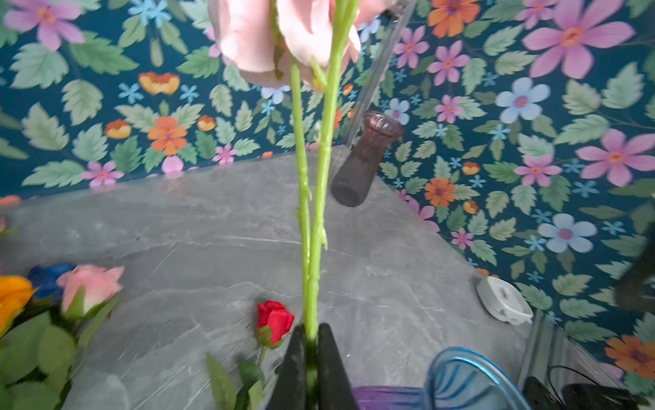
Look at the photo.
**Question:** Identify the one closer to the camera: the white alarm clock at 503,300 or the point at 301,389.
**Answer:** point at 301,389

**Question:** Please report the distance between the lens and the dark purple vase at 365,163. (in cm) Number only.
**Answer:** 54.5

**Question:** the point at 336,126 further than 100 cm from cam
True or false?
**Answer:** False

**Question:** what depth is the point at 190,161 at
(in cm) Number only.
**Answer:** 54.7

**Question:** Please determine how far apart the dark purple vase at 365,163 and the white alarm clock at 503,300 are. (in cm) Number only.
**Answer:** 41.7

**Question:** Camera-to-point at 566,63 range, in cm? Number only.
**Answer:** 44.9

